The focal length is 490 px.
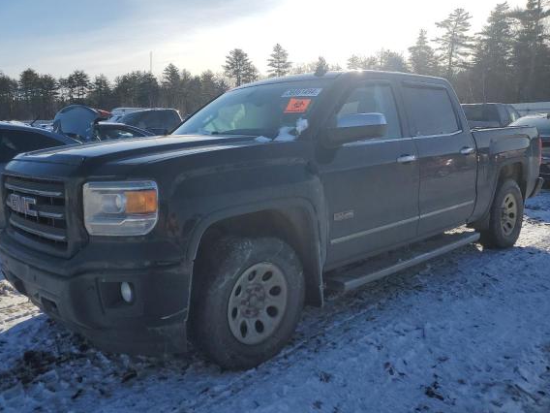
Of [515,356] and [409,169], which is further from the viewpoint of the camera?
[409,169]

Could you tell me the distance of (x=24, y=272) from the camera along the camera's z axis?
290 centimetres

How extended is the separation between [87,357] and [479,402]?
2.46 m

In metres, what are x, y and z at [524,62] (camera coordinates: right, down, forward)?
(24.37, -14.05, 48.10)

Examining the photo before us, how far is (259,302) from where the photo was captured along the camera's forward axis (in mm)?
3112

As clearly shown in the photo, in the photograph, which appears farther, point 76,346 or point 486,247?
point 486,247

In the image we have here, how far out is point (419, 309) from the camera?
4.04m

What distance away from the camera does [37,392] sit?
286 cm

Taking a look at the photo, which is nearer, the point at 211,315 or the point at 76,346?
the point at 211,315

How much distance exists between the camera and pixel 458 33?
57371mm

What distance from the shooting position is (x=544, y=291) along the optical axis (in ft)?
14.6

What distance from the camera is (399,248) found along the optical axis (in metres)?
4.78

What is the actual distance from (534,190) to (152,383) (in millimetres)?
5487

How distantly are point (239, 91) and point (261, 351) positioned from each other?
2.45 metres

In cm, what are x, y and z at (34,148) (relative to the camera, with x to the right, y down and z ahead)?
(-310, -74, 629)

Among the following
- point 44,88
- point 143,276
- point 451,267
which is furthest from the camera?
point 44,88

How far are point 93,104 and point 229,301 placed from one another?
6346 centimetres

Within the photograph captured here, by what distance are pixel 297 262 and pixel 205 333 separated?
0.78m

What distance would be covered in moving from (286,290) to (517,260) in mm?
3389

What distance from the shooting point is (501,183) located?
573 centimetres

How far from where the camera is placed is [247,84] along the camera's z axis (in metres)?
4.64

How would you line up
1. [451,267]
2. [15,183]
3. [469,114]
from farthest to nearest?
[469,114] > [451,267] > [15,183]

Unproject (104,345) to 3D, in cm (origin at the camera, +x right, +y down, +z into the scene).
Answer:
(-95, 77, 270)
